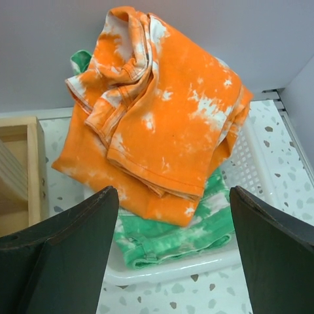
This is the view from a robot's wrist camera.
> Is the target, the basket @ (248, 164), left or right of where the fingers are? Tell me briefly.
My answer: right.
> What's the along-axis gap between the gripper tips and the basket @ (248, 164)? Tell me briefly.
Approx. 18.1 cm.
